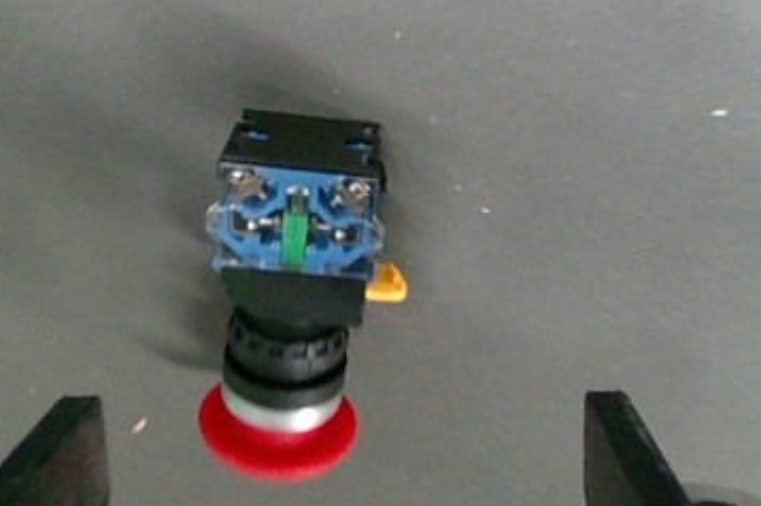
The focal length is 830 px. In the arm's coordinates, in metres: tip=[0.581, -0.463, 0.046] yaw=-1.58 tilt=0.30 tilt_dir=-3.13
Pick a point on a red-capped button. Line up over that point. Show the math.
Red-capped button: pixel (292, 285)
Where the gripper would land: (354, 348)
Error right in the picture: about -0.012 m
Error up in the picture: about 0.024 m
Picture right, in the arm's axes = (cos(yaw), sin(yaw)) = (cos(-1.58), sin(-1.58)) = (-0.009, -1.000)
Picture up, in the arm's axes = (-sin(yaw), cos(yaw)) = (1.000, -0.009)
Move = error right * picture right + error up * picture up = -0.012 * (-0.009, -1.000) + 0.024 * (1.000, -0.009) = (0.024, 0.012) m
Goal = tip + move = (0.581, -0.463) + (0.024, 0.012) = (0.605, -0.451) m
Length of the move = sqrt(0.024^2 + 0.012^2) = 0.027 m
Lined up before moving (within 0.02 m)? 0.027 >= 0.02, so no
